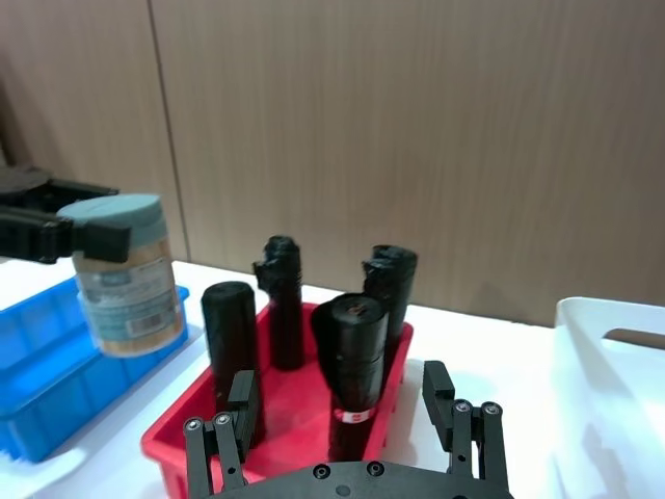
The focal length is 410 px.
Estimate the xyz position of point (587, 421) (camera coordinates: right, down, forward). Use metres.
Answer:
(0.187, 0.125, 0.294)

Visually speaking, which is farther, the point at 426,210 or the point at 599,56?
the point at 426,210

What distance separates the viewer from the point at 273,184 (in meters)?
0.65

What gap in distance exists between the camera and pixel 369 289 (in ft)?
1.36

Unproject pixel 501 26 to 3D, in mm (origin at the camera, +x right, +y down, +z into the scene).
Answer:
(195, -256, 463)

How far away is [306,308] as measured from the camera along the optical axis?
0.50m

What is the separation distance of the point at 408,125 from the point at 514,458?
1.318 feet

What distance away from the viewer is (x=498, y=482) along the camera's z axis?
11.4 cm

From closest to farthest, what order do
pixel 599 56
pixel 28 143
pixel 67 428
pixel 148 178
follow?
1. pixel 67 428
2. pixel 599 56
3. pixel 148 178
4. pixel 28 143

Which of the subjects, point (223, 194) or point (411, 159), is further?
point (223, 194)

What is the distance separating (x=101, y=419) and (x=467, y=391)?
1.305ft

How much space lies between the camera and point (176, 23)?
60.3 cm

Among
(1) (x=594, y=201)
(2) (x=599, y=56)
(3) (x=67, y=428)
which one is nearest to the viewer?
(3) (x=67, y=428)

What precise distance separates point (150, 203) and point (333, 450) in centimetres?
26.5

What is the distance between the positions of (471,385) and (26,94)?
898mm

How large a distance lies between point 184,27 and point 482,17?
0.42m

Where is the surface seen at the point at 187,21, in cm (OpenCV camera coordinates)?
(-21.0, -33.6, 59.5)

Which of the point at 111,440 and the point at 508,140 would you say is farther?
the point at 508,140

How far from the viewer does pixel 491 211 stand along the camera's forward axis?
21.49 inches

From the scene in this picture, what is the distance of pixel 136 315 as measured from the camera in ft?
0.70

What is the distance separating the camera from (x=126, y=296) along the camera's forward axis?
8.25 inches

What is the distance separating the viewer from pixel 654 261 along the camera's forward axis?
1.640 feet

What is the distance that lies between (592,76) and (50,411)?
0.65 m
